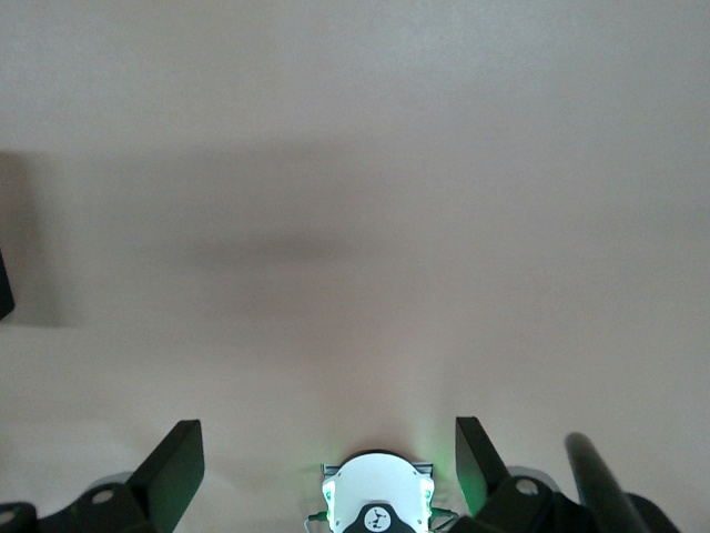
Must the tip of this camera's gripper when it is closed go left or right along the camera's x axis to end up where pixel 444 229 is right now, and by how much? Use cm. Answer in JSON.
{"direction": "right", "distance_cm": 12.3}

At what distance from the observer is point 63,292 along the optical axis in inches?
24.19

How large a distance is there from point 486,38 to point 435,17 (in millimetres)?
61

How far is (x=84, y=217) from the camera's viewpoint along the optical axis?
56.6 cm

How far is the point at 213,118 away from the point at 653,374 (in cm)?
71.3

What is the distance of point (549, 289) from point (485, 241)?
0.118 m

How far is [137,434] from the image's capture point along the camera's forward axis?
0.721 m

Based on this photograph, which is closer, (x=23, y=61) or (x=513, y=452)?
(x=23, y=61)

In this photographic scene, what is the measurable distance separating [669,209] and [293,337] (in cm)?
52.6

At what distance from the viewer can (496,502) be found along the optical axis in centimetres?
10.0

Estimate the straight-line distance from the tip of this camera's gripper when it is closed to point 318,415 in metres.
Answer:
0.557

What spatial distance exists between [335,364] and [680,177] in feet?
1.690

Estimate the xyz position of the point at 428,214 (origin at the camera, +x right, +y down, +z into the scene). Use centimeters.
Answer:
(9.1, -6.8, 55.0)

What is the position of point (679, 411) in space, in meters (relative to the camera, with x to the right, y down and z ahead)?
(0.499, 0.222, 0.660)

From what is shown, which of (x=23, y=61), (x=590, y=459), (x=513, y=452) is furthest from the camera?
(x=513, y=452)

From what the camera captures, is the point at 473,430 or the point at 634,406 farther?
the point at 634,406

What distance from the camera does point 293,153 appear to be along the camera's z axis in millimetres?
525

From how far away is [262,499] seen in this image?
77.3 cm

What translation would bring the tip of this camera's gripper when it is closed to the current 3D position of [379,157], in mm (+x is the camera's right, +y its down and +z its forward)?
(38, -195, 359)

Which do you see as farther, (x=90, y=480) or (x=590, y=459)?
(x=90, y=480)

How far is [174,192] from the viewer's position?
1.803ft

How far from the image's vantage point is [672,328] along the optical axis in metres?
0.602

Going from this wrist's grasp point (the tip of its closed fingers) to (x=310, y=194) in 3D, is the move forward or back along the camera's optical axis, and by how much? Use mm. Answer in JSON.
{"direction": "forward", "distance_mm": 381}

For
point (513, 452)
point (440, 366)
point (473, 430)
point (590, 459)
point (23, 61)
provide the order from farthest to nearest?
point (513, 452)
point (440, 366)
point (23, 61)
point (590, 459)
point (473, 430)

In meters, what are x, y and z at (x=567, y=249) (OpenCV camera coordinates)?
(0.276, -0.025, 0.562)

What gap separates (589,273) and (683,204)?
0.448 feet

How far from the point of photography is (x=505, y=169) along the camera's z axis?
0.524 meters
